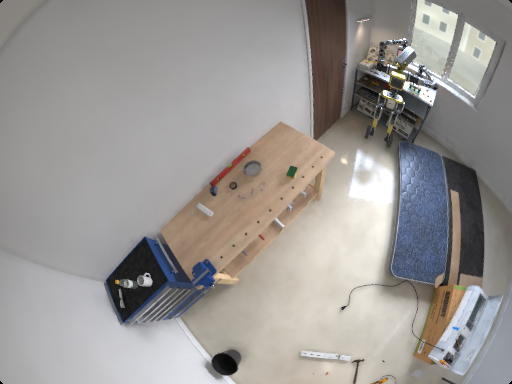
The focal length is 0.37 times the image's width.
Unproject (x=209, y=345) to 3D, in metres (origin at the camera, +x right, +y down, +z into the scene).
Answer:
(-0.538, 1.775, 1.672)

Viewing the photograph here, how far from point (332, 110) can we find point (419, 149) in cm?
144.9

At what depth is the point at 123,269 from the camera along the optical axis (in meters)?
1.297

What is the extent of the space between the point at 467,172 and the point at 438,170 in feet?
2.401

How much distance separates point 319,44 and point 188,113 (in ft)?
4.756

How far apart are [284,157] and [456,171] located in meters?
2.752

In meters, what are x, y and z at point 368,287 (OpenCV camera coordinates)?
(1.203, 1.021, 1.626)

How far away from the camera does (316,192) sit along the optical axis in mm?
2016

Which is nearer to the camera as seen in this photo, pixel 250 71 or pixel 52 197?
pixel 52 197

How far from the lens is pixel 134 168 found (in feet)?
3.394

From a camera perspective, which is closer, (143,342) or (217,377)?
(143,342)

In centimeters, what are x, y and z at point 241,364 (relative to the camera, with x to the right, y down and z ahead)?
(-16.0, 190.6, 150.6)

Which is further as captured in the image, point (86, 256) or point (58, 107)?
point (86, 256)

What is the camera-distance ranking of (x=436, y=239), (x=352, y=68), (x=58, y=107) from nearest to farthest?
(x=58, y=107)
(x=436, y=239)
(x=352, y=68)

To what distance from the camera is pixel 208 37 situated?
2.712 feet

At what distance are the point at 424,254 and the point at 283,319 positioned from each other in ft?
5.640

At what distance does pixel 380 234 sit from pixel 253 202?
1.570 m

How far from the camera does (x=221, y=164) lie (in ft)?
5.236

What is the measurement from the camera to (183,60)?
2.745ft

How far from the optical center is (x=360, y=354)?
1.285 m

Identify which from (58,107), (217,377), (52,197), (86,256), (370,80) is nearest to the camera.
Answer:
(58,107)

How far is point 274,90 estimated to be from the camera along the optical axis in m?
1.465

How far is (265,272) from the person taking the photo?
6.490 ft
